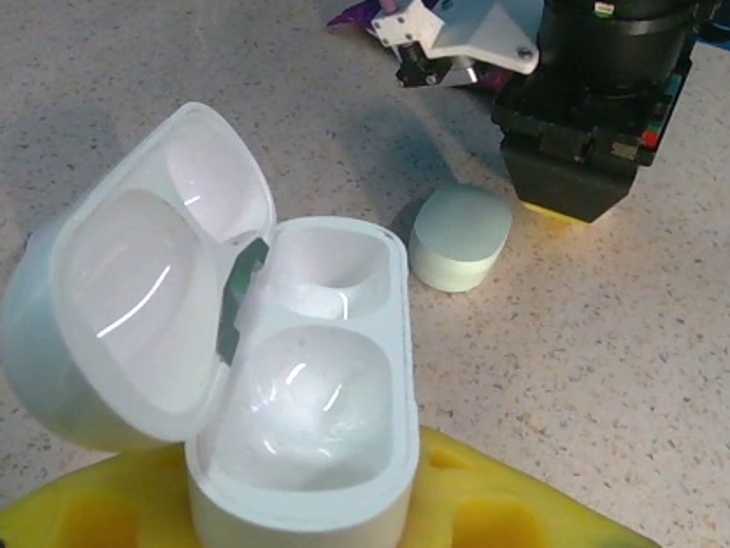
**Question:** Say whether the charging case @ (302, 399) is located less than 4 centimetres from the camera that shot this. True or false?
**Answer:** False

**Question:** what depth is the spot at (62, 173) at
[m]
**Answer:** Roughly 0.338 metres

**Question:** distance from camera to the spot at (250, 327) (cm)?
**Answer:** Roughly 7.6 centimetres

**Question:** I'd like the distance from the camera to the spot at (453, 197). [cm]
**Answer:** Roughly 33.3 centimetres

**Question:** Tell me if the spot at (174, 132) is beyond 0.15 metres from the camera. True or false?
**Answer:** False

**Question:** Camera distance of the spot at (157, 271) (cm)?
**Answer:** Roughly 6.6 centimetres

